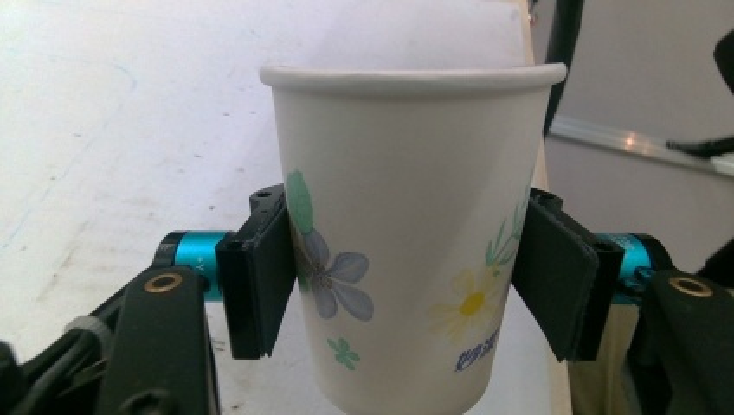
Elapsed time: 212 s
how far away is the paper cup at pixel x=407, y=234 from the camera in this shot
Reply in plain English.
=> Somewhere near 7.3 centimeters.
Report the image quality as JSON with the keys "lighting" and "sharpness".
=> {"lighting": "bright", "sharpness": "slightly soft"}
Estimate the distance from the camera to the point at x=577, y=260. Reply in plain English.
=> 7.5 centimeters or so.
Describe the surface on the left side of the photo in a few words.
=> A white, lightly marked tabletop
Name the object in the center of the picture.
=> It is a paper cup with a floral print.
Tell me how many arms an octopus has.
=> Eight arms
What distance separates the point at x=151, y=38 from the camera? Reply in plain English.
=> I'd say 32.4 centimeters.
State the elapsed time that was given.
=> 212 s
